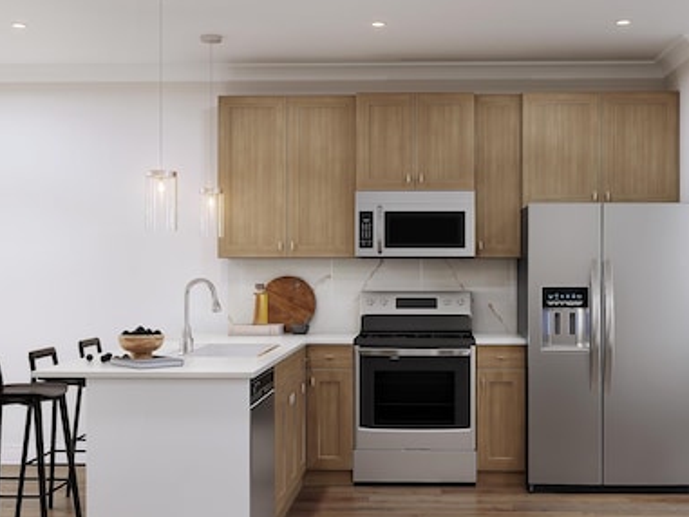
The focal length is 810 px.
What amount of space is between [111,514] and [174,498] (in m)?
0.28

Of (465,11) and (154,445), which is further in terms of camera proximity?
(465,11)

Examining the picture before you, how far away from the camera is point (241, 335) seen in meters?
5.67

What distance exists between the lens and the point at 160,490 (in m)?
3.58

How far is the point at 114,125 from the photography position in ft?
19.3

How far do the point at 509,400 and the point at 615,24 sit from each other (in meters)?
2.39

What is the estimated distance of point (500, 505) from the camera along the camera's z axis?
182 inches

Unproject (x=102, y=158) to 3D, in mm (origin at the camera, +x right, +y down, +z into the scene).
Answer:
(-1700, -706, 5879)

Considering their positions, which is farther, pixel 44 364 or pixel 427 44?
pixel 44 364

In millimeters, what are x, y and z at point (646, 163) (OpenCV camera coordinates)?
(1979, -623, 5219)

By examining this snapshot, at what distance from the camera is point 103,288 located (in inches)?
231

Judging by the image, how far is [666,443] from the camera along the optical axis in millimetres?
4799

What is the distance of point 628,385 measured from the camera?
483 cm

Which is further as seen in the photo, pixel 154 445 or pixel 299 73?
pixel 299 73

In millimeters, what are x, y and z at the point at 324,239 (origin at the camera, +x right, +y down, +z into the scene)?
(-131, -128, 5532)

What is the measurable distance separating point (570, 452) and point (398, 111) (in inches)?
96.5

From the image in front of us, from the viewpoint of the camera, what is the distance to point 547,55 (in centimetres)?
533

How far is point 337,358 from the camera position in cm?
528

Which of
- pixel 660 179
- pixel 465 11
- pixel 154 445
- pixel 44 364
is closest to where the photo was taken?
pixel 154 445

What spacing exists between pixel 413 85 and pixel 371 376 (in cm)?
208

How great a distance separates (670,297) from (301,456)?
244 cm

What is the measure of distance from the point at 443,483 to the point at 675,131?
2.73m

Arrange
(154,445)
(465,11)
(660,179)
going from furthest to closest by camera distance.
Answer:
(660,179)
(465,11)
(154,445)
